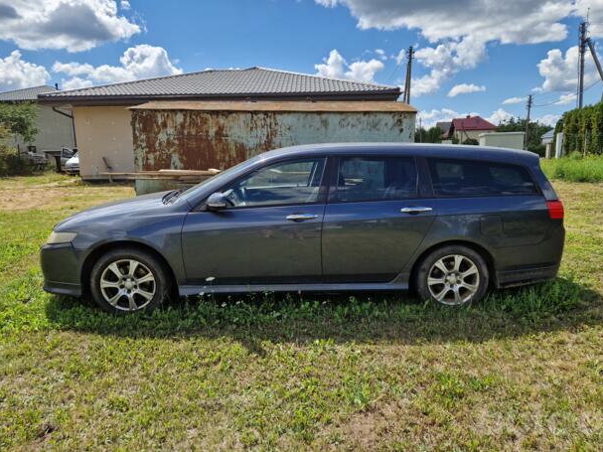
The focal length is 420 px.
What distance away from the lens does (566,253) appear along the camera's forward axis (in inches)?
216

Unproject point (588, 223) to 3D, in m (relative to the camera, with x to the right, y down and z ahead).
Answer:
(5.21, -0.05, 7.59)

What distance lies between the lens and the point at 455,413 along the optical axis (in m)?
2.44

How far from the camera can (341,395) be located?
8.58 ft

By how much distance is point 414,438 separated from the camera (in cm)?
226

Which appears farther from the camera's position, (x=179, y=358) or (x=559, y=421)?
(x=179, y=358)

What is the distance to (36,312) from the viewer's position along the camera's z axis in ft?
12.6

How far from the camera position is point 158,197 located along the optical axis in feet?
14.1

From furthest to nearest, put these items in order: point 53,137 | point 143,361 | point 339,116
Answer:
point 53,137
point 339,116
point 143,361

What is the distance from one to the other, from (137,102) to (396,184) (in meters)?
14.5

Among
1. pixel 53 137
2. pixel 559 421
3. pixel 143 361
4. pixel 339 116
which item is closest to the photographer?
pixel 559 421

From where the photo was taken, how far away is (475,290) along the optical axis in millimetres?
3844

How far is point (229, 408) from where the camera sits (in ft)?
8.21

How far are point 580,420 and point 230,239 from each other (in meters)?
2.71

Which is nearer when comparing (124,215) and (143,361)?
(143,361)

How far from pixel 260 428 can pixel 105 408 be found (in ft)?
3.14

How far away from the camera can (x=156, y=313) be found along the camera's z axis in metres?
3.64

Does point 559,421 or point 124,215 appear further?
point 124,215

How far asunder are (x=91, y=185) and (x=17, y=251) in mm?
10658

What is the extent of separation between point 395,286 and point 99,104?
1576cm

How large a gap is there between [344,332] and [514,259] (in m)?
1.73

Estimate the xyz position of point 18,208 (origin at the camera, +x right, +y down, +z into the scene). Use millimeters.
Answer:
(-7080, -448, 10510)

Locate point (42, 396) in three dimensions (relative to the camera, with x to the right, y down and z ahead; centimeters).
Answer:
(-162, 107, 263)
